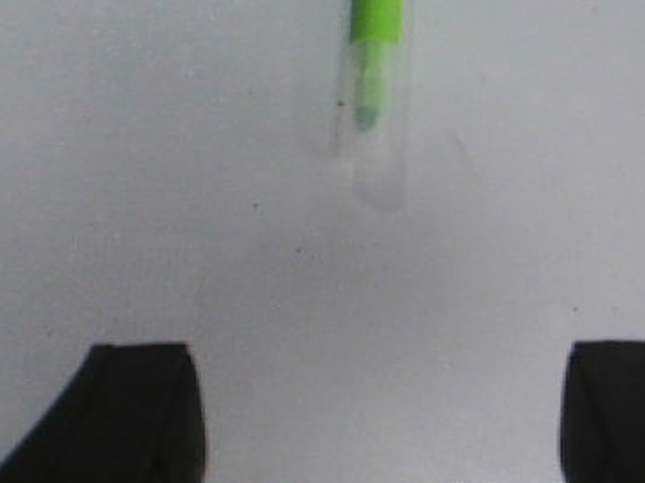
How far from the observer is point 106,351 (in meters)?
0.112

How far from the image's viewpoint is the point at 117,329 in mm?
268

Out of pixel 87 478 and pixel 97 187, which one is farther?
pixel 97 187

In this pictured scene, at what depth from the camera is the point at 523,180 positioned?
272mm

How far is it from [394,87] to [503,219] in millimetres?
54

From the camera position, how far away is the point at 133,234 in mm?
271

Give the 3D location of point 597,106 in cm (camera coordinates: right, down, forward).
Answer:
(8.7, -4.3, 27.5)

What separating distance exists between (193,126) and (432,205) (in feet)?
0.255

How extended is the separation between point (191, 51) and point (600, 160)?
0.436ft

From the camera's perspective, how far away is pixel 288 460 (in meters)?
0.264

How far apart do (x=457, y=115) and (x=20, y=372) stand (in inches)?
5.95

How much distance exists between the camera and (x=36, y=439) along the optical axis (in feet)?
0.314

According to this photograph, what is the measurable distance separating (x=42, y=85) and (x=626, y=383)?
219 millimetres

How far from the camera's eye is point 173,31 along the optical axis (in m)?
0.276

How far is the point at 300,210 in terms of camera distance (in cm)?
27.1

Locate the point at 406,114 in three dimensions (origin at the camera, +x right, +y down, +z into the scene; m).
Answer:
(0.026, -0.040, 0.274)

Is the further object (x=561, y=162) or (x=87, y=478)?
(x=561, y=162)

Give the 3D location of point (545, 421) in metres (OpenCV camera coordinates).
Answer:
(0.066, 0.053, 0.265)

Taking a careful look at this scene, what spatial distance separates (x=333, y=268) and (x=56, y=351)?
84 mm

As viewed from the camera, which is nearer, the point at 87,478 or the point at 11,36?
the point at 87,478

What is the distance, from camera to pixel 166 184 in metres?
0.272
